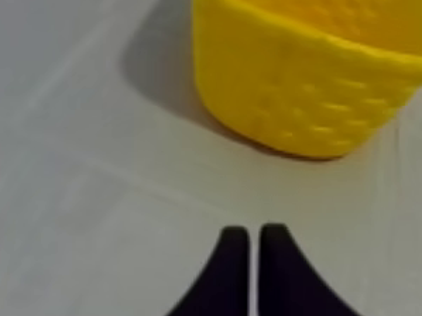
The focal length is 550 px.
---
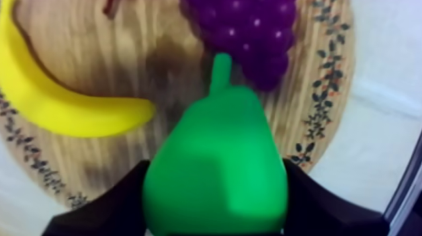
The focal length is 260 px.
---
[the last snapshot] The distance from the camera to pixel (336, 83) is 19.5 cm.
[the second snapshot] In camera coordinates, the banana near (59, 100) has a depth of 16.2 cm.
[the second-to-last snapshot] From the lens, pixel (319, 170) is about 43.4 cm away.
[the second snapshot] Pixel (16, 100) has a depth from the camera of 15.3 cm.
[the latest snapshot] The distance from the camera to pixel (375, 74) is 20.5 cm.
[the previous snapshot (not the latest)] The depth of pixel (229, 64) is 38.1 cm.
